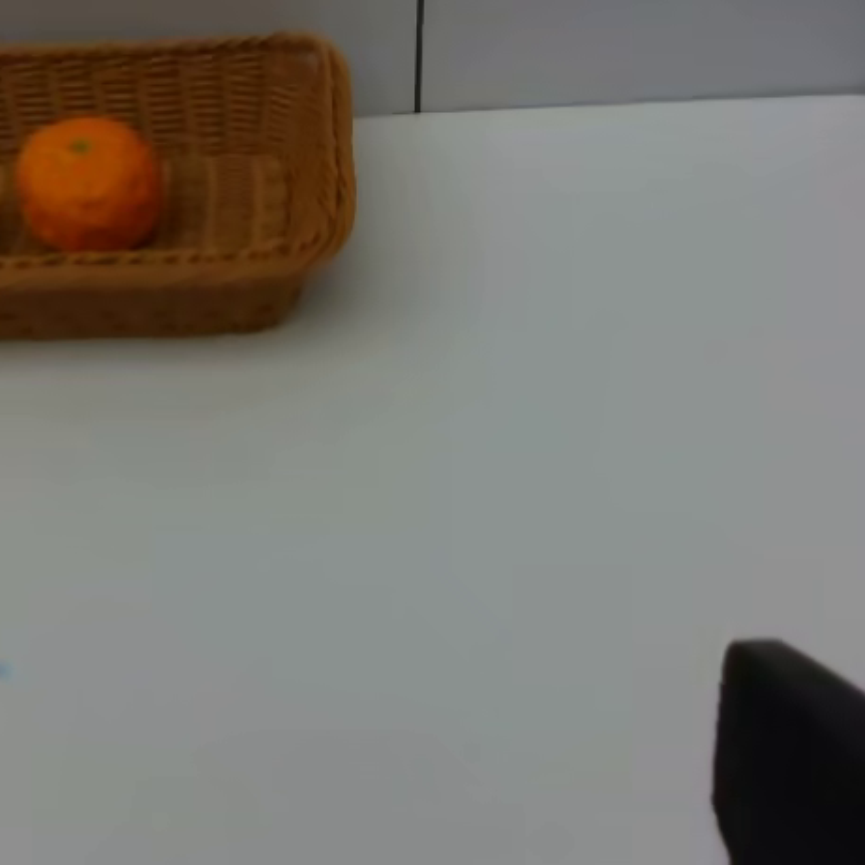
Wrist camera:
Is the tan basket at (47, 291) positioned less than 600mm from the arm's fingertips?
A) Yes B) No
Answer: A)
